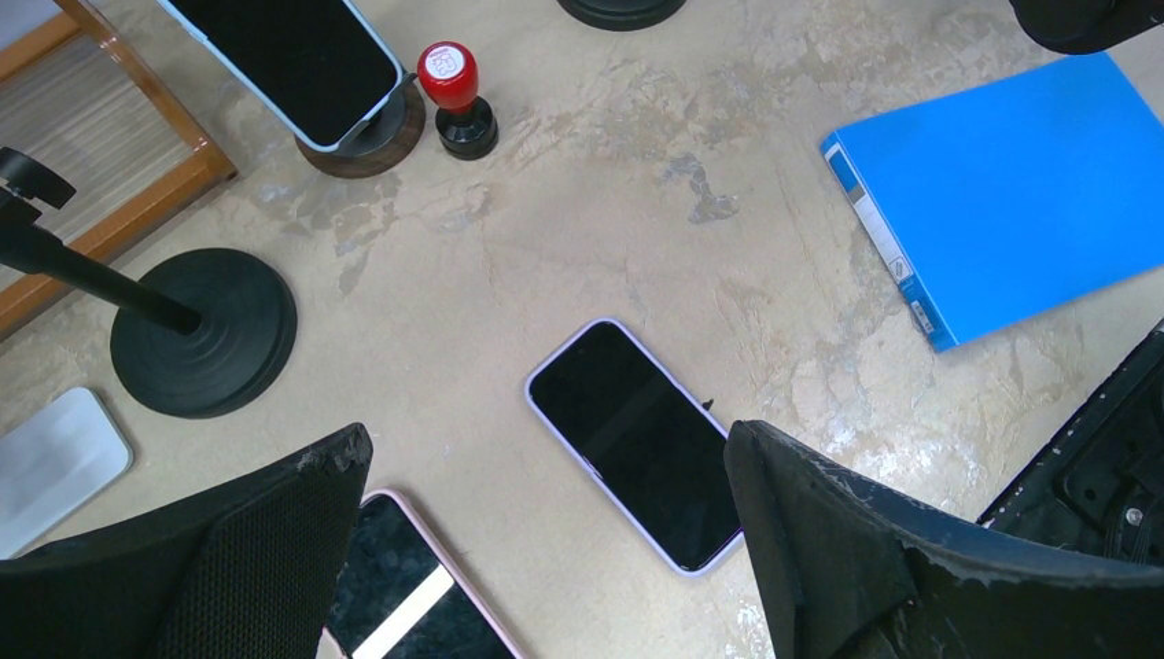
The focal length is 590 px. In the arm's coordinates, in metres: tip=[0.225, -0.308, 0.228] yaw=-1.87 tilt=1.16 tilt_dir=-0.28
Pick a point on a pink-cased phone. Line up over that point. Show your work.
Pink-cased phone: pixel (394, 494)
Where the gripper would land: (589, 492)
Offset right in the picture ≈ -0.113 m
Offset up in the picture ≈ -0.003 m
Picture right, in the arm's axes = (cos(yaw), sin(yaw)) = (cos(-1.87), sin(-1.87)) = (-0.295, -0.956)
Picture up, in the arm's axes = (-sin(yaw), cos(yaw)) = (0.956, -0.295)
Move = offset right × picture right + offset up × picture up = -0.113 × (-0.295, -0.956) + (-0.003) × (0.956, -0.295) = (0.030, 0.109) m
Goal = tip + move = (0.225, -0.308) + (0.030, 0.109) = (0.255, -0.199) m
Length of the move = √(0.030² + 0.109²) = 0.113 m
Lined up before the move (within 0.02 m)? 0.113 ≥ 0.02, so no
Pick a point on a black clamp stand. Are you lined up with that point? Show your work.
Black clamp stand: pixel (207, 321)
Where the gripper would land: (589, 492)
Offset right in the picture ≈ -0.237 m
Offset up in the picture ≈ 0.099 m
Picture right, in the arm's axes = (cos(yaw), sin(yaw)) = (cos(-1.87), sin(-1.87)) = (-0.295, -0.956)
Picture up, in the arm's axes = (-sin(yaw), cos(yaw)) = (0.956, -0.295)
Move = offset right × picture right + offset up × picture up = -0.237 × (-0.295, -0.956) + 0.099 × (0.956, -0.295) = (0.165, 0.197) m
Goal = tip + move = (0.225, -0.308) + (0.165, 0.197) = (0.390, -0.111) m
Length of the move = √(0.165² + 0.197²) = 0.257 m
Lined up (within 0.02 m)? 0.257 ≥ 0.02, so no
